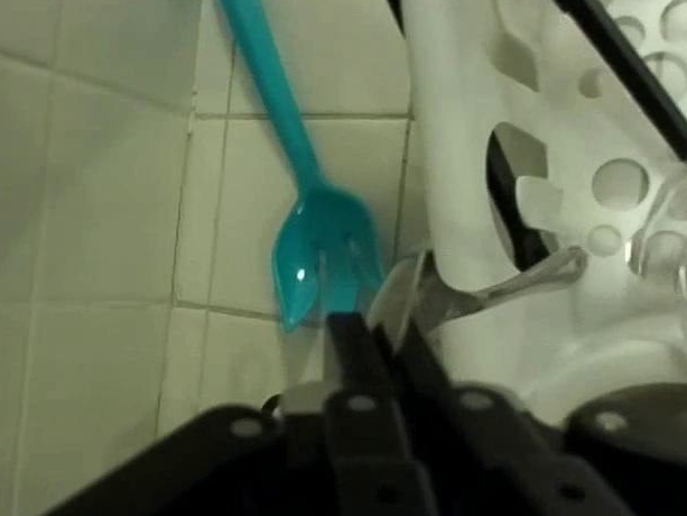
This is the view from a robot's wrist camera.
[INFO] camera-nearest of the spot at (433, 514) and the turquoise utensil @ (271, 74): spot at (433, 514)
[INFO] farther item, the spot at (287, 285) vs the spot at (390, 488): spot at (287, 285)
[INFO] point-to-point distance the spot at (215, 287)–the turquoise utensil @ (271, 74) (centimetres): 12.4
[INFO] camera-to-spot at (110, 51) distance (centimetres): 41.3
[INFO] the spot at (361, 113) depth estimate (centimetres): 43.7
